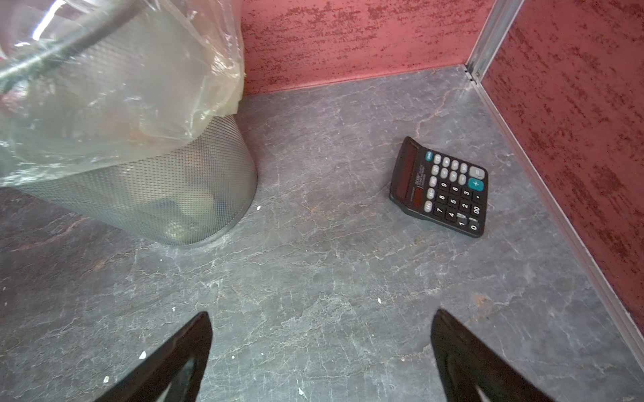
fingers to the black calculator at x=440, y=188 forward along the tool axis ... 0.250 metres
the black calculator at x=440, y=188 left-right relation to gripper ... Right
